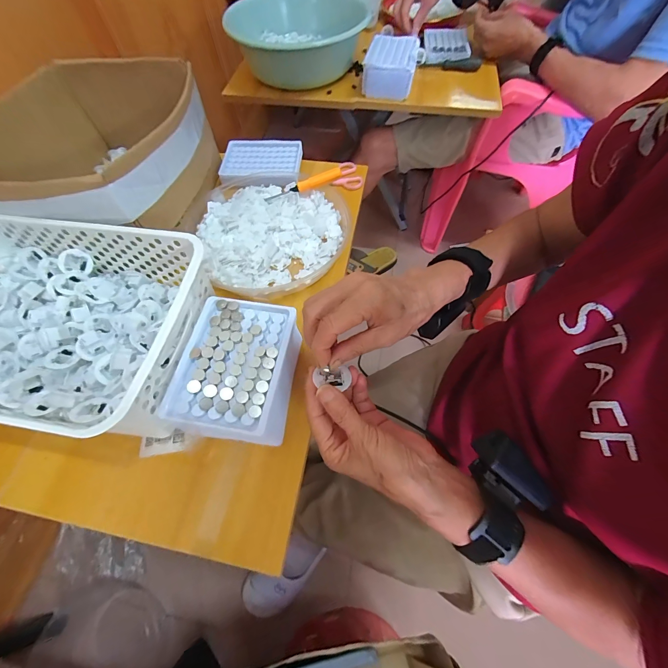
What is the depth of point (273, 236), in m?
0.447
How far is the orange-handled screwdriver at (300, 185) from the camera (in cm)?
47.3
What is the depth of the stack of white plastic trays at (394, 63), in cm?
63.7
